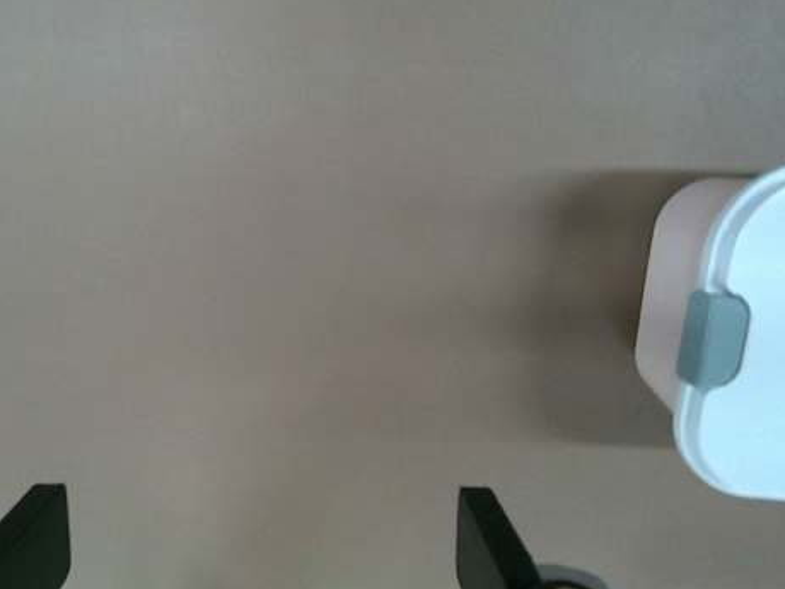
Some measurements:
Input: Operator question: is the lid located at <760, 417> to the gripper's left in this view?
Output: No.
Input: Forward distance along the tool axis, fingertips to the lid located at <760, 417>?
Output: Projected onto the approach axis, the distance from the fingertips to the lid located at <760, 417> comes to 0.28 m.
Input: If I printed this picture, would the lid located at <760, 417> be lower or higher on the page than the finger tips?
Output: In the picture, the lid located at <760, 417> appears higher than the finger tips.
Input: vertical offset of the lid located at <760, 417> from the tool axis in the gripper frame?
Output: In the gripper's frame, the vertical correction needed to align with the lid located at <760, 417> is 0.06 m down.
